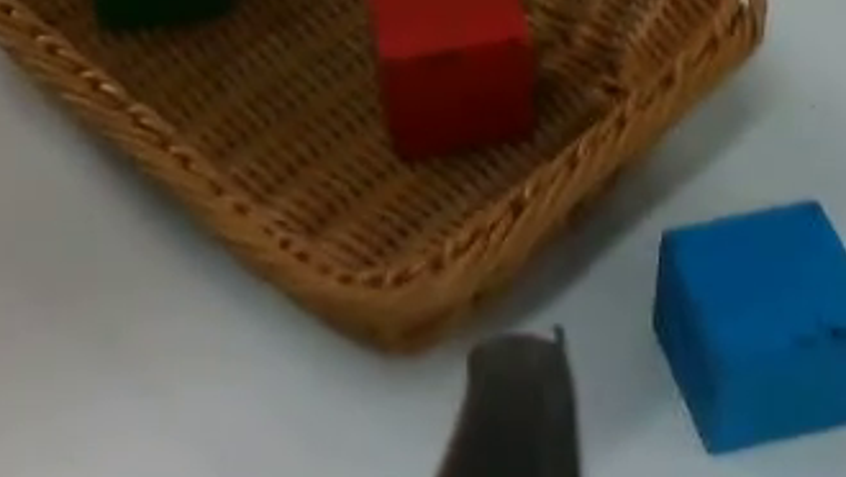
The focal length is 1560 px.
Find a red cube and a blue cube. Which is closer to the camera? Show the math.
Red cube: at (444, 11), depth ≈ 51.1 cm
Blue cube: at (770, 326), depth ≈ 43.3 cm
Comparison: 43.3 < 51.1
Closer to the camera: blue cube
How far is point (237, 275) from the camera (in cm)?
51.2
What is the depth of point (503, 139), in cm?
53.4
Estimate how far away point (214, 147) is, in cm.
54.2
